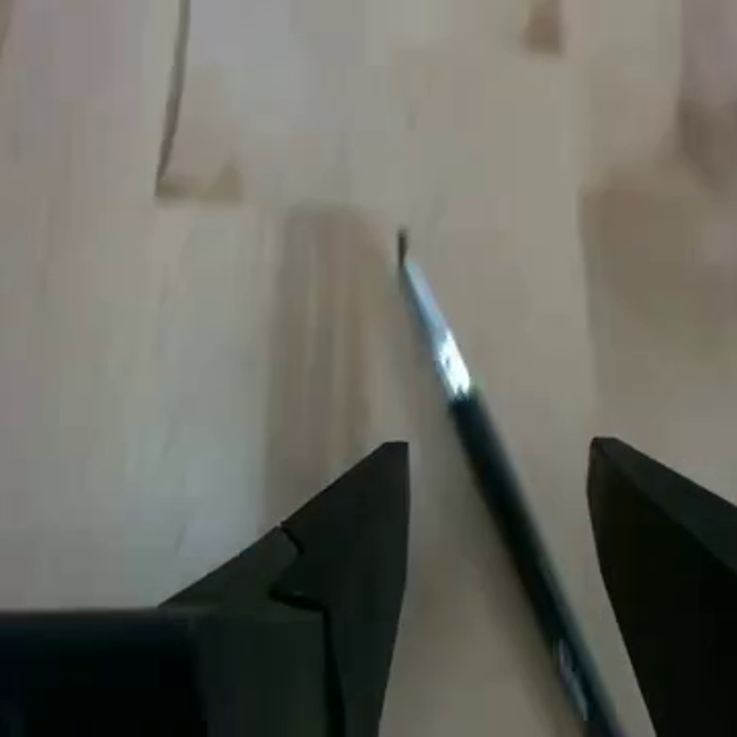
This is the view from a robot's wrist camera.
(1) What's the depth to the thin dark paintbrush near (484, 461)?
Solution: 12.8 centimeters
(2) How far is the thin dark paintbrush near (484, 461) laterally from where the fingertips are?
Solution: left 0.4 centimeters
